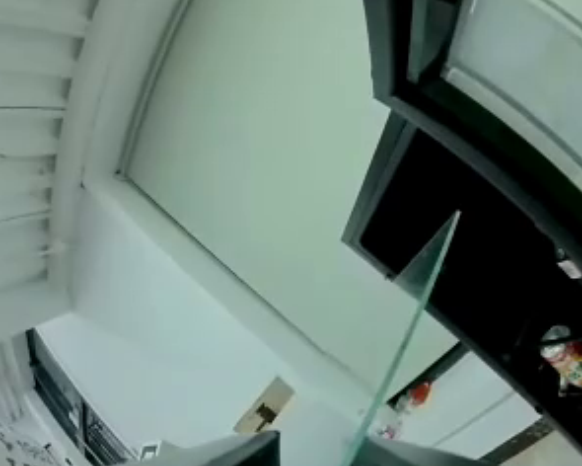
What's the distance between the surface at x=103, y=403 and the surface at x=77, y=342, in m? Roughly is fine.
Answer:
0.6 m
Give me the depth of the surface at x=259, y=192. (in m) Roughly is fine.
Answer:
1.4 m
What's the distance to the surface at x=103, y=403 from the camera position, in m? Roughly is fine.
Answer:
2.3 m
